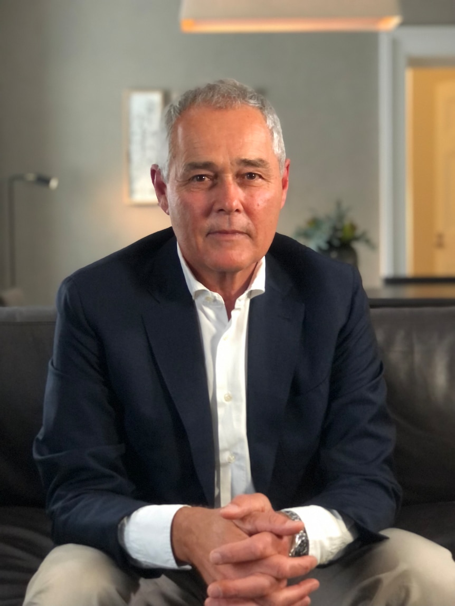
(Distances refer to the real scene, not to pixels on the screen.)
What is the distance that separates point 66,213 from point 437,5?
259cm

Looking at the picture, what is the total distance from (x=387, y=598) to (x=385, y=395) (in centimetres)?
40

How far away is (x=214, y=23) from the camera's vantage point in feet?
9.60

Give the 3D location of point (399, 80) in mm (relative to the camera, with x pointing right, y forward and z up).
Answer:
(1041, 4844, 1350)

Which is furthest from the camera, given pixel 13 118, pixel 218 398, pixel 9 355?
pixel 13 118

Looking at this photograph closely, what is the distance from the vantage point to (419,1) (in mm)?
4852

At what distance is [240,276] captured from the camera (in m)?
1.53

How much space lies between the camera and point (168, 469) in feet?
4.76

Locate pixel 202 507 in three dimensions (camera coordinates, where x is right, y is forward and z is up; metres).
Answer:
(-0.04, 1.30, -0.33)

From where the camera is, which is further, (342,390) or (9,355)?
(9,355)

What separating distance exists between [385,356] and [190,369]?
1.72ft

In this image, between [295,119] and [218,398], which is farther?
[295,119]

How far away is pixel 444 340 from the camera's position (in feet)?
5.92

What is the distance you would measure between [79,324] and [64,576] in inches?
17.6

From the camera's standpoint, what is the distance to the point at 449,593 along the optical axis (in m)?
1.21

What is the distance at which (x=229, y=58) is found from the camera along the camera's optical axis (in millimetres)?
4863

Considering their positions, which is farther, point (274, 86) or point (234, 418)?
point (274, 86)

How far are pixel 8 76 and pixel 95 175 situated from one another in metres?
0.78

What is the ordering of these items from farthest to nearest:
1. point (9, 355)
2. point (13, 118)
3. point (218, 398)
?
point (13, 118), point (9, 355), point (218, 398)

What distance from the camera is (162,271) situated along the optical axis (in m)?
1.55

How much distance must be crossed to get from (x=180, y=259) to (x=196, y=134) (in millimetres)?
253

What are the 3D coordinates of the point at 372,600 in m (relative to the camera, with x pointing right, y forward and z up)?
(0.23, 1.28, -0.48)

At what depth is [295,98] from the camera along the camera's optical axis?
4871mm
